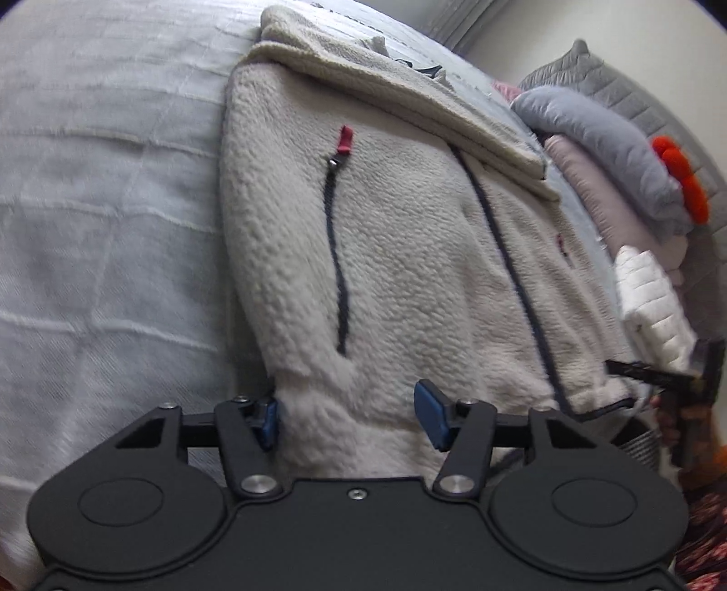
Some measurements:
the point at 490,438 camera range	3 inches.
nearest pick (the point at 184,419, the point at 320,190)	The point at 184,419.
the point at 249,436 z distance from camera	3 inches.
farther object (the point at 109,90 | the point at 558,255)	The point at 558,255.
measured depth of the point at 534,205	18 inches.
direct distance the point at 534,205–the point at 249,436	20 inches.
